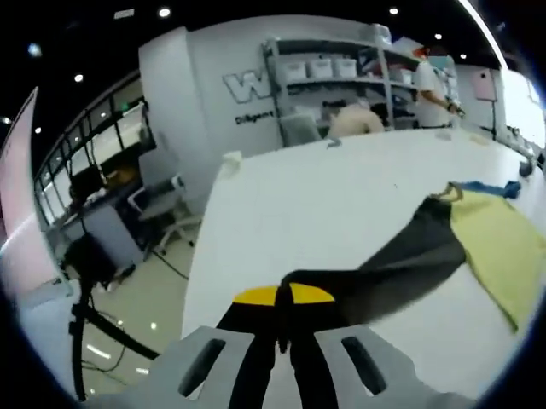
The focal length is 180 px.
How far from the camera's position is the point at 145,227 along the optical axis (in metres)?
1.549

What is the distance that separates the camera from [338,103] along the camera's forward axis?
2.317 meters

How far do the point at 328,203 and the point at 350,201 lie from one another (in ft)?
0.156

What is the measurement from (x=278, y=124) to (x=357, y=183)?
7.170ft

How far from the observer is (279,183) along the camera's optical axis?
1.713 feet

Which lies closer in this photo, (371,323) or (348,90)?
(371,323)

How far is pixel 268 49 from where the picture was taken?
164.3 centimetres

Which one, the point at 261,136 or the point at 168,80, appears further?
the point at 261,136

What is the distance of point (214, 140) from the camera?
2214 mm

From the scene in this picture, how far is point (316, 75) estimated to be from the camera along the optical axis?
1649mm

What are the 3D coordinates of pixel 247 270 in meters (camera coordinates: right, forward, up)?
(-0.046, 0.266, -0.100)

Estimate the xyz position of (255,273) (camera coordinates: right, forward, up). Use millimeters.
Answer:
(-33, 259, -101)

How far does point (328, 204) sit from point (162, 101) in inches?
89.58

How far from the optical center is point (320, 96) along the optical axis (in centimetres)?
222.9

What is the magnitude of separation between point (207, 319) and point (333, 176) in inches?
17.88

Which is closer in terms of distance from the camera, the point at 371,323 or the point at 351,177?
the point at 371,323

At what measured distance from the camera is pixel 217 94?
77.19 inches

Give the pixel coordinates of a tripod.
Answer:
[78, 341]
